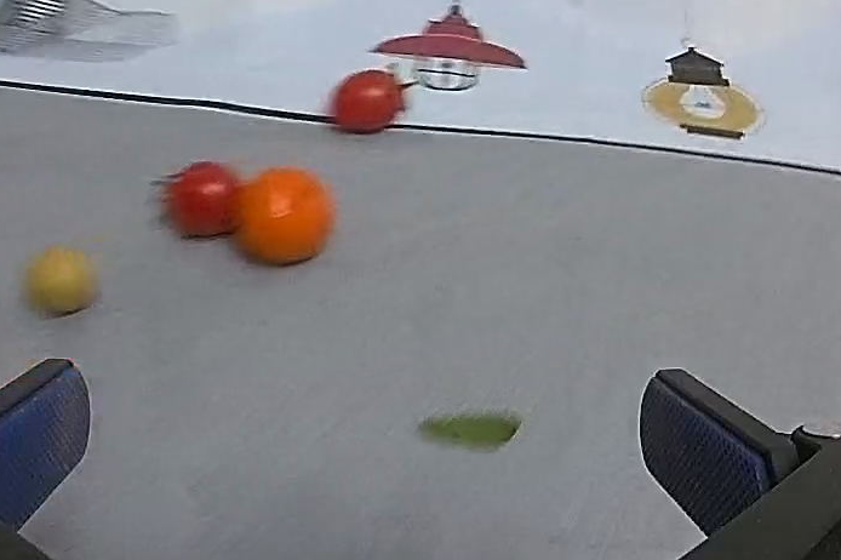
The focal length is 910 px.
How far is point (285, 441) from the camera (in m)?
0.29
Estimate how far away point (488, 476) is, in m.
0.28
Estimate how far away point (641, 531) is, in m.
0.27
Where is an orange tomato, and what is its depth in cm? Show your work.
Location: (284, 205)
Edges: (238, 216), (333, 216)
Span in pixels = 333 - 238 = 95 px
Actual span: about 3.8 cm
Depth = focal length * actual span / span in pixels = 910 * 3.8 / 95 = 36.4 cm
